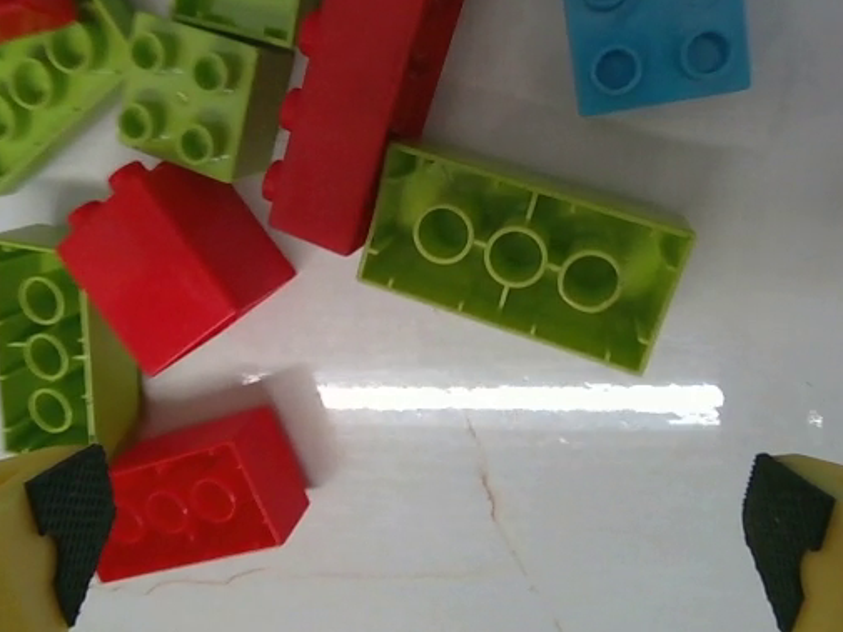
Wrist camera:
offset from gripper axis to the lime green brick at (x=573, y=269) - Right by 3.0 cm / up by 0.7 cm
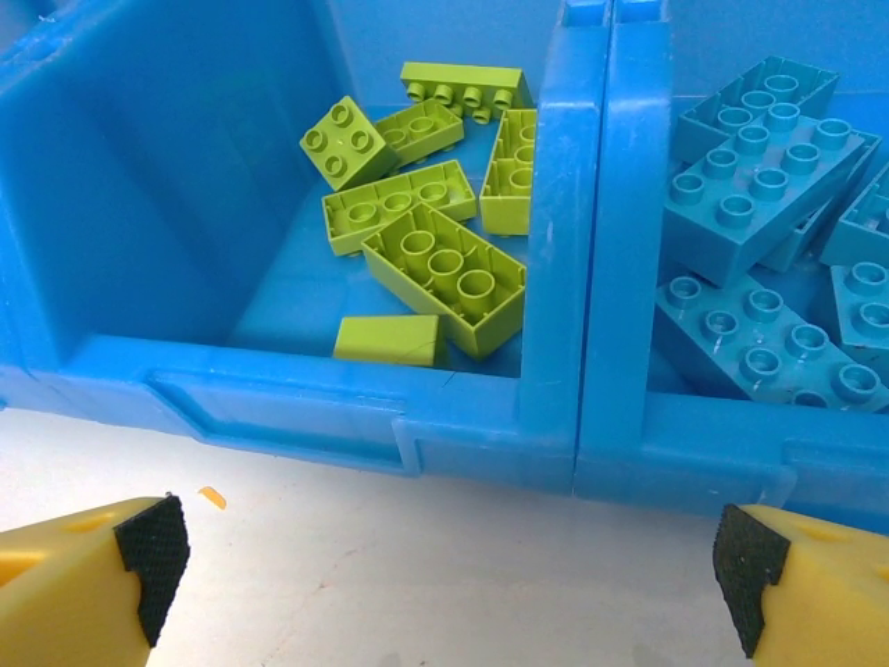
offset from gripper axis to the lime green lego at (x=343, y=146) - Left by 4.8 cm / up by 3.7 cm
